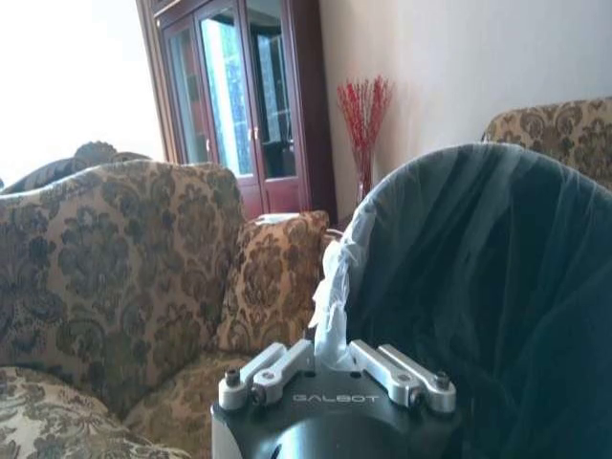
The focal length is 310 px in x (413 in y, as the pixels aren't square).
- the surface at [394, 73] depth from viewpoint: 2238 mm
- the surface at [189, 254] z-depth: 1146 mm
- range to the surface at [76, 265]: 861 mm
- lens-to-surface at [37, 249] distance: 805 mm
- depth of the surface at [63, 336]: 813 mm
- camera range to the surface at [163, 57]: 2896 mm
